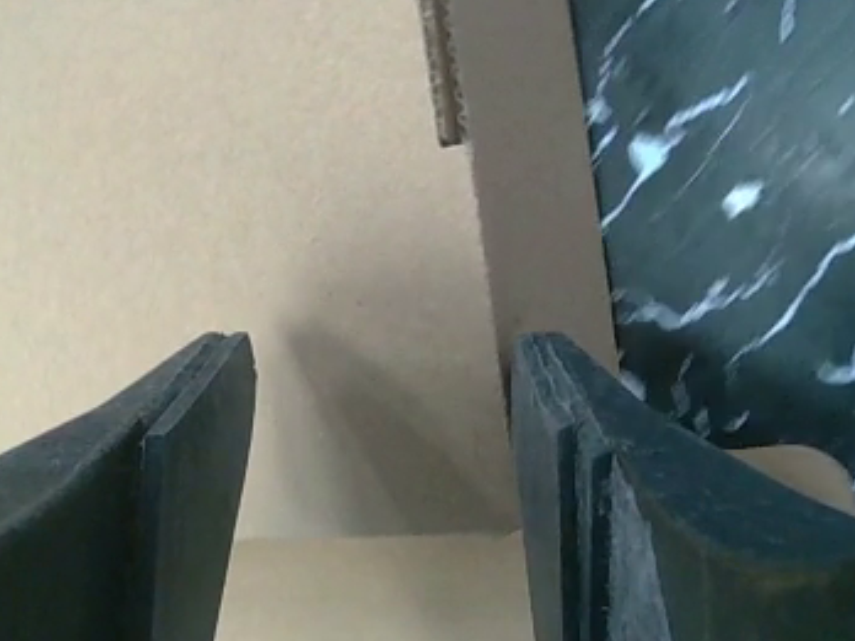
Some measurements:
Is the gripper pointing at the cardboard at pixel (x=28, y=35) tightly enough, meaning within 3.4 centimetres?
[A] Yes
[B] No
B
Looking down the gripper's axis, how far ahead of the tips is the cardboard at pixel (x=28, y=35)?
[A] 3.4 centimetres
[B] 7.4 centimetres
B
